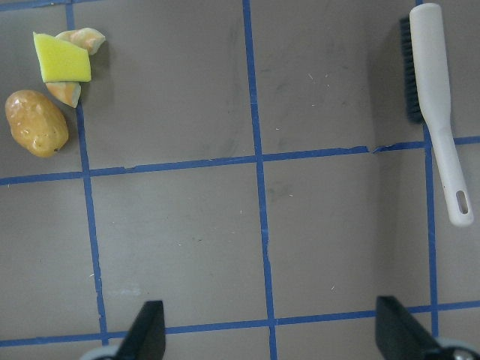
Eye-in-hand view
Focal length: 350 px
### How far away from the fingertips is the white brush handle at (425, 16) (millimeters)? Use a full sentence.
The gap from the gripper tips to the white brush handle at (425, 16) is around 424 mm.

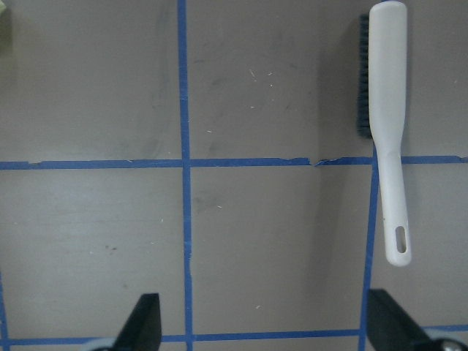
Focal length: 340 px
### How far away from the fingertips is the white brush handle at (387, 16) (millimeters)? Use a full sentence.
The gap from the gripper tips to the white brush handle at (387, 16) is around 320 mm.

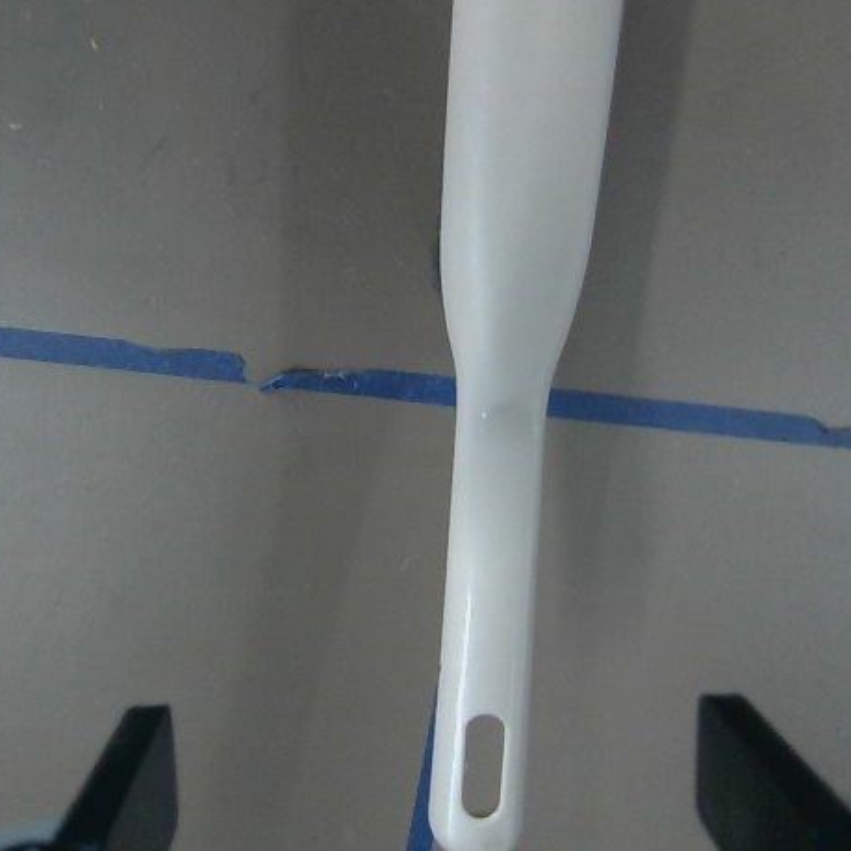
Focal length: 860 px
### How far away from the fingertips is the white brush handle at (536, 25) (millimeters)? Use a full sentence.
The gap from the gripper tips to the white brush handle at (536, 25) is around 152 mm.

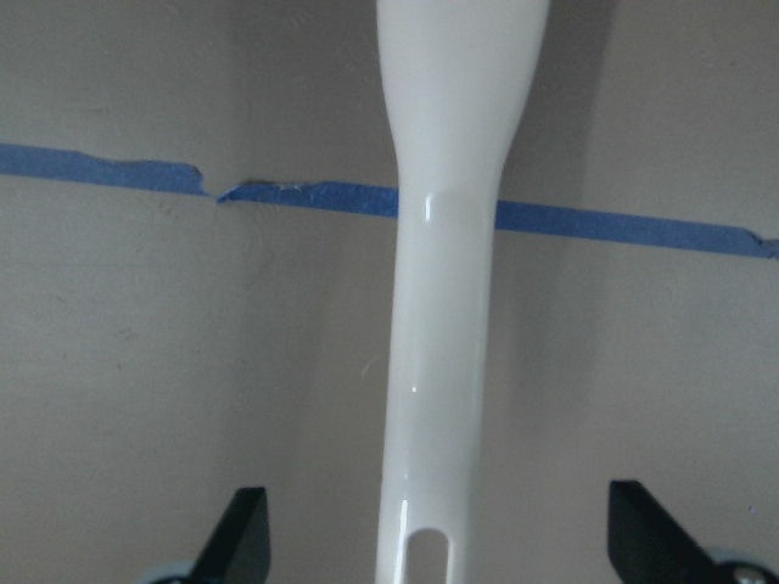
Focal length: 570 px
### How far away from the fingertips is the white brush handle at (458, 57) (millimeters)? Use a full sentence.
The gap from the gripper tips to the white brush handle at (458, 57) is around 115 mm.

